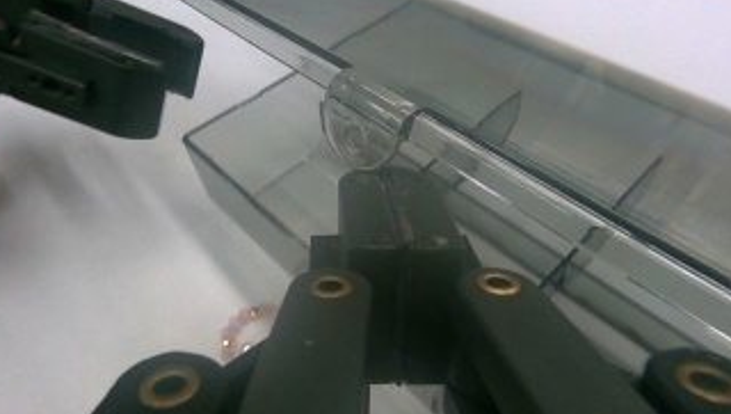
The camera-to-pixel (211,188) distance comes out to 18.5 cm.
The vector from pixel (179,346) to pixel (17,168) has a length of 14.1 cm.
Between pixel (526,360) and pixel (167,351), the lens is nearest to pixel (526,360).
